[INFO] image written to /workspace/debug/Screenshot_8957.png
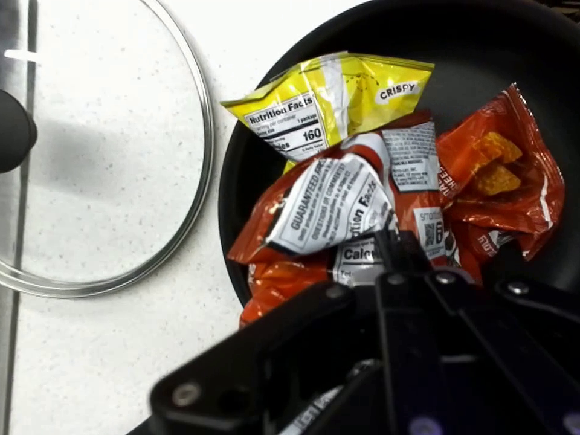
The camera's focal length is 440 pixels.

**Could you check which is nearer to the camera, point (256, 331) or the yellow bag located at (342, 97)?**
Point (256, 331)

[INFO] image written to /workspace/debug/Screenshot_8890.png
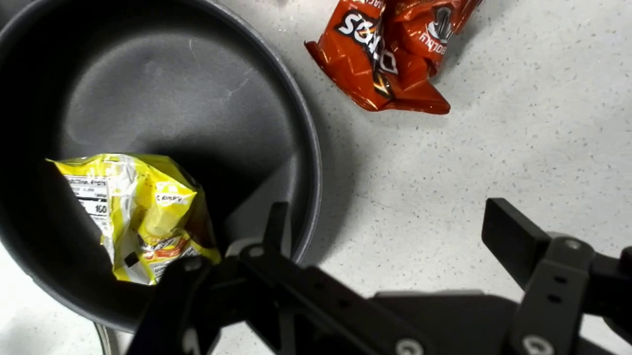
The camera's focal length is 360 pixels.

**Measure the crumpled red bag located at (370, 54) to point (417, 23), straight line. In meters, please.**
0.038 m

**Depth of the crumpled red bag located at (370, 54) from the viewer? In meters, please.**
0.260 m

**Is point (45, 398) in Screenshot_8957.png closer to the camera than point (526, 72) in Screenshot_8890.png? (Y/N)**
N

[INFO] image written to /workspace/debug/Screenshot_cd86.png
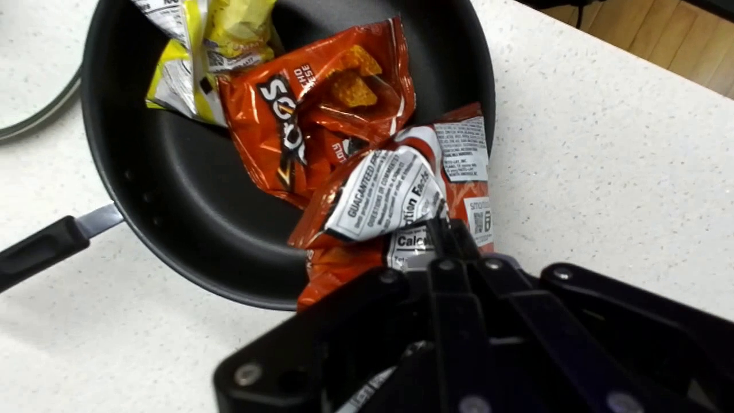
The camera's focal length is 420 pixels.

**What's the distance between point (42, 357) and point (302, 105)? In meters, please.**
0.357 m

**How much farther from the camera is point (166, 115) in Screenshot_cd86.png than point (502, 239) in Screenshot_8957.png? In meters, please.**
0.056 m

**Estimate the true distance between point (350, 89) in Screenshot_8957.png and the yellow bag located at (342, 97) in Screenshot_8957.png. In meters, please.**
0.007 m

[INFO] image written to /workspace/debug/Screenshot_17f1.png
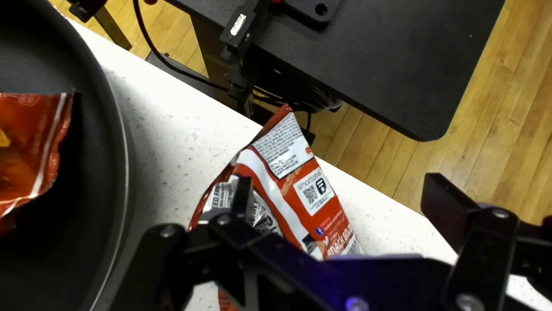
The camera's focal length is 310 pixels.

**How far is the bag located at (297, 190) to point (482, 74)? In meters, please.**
1.355 m

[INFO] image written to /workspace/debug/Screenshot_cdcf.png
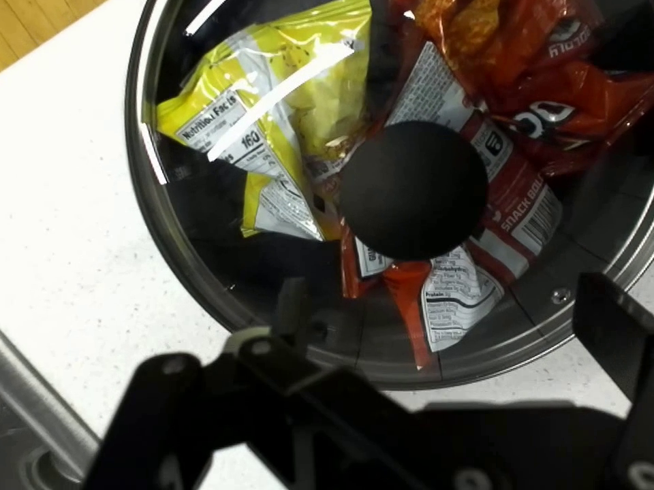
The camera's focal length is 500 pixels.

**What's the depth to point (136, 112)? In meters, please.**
0.248 m

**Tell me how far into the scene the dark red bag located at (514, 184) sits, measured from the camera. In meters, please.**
0.247 m

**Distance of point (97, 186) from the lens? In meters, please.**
0.333 m

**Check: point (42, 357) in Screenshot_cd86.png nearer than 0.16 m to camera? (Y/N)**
N

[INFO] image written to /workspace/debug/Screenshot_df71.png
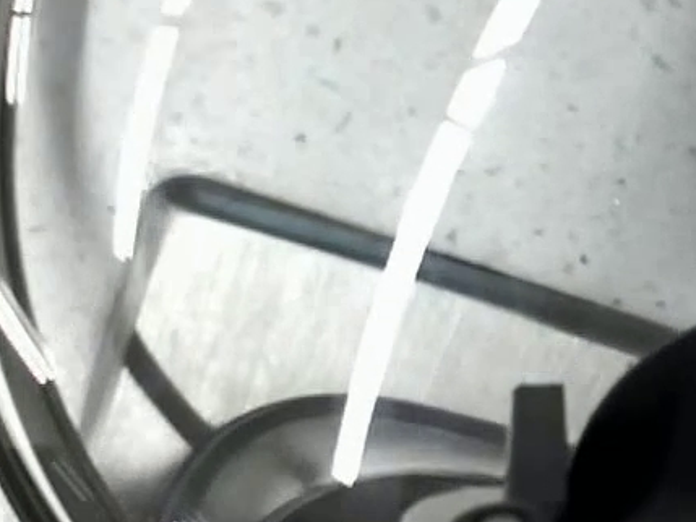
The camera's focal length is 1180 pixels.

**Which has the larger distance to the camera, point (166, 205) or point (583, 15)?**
Point (166, 205)

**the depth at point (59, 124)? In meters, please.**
0.232 m

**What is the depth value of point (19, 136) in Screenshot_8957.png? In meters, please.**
0.312 m

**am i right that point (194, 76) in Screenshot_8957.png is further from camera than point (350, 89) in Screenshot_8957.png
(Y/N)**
Y

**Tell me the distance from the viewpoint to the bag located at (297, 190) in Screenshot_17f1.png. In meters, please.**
0.203 m

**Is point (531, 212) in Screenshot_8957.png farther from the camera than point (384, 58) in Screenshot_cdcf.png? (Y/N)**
Y

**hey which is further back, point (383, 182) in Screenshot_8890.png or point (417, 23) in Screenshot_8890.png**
Point (383, 182) in Screenshot_8890.png

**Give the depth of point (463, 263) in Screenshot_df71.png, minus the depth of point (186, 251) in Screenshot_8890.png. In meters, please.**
-0.080 m

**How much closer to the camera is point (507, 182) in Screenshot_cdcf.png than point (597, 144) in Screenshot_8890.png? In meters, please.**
0.049 m

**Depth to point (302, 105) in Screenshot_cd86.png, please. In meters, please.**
0.284 m

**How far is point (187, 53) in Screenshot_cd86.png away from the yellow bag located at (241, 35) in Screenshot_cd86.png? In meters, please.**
0.045 m

